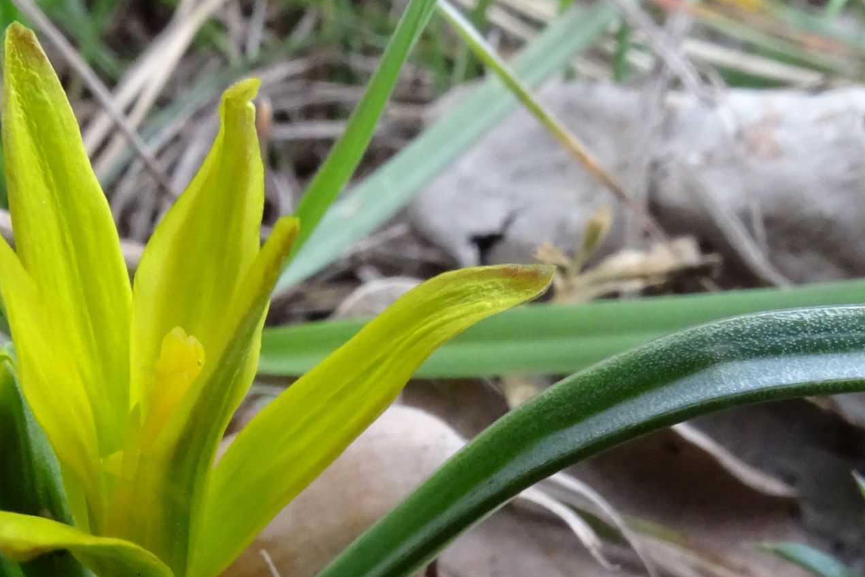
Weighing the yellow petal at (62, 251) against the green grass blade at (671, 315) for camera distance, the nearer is the yellow petal.
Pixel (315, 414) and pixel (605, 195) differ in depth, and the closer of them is pixel (315, 414).
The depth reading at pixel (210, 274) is 2 in.
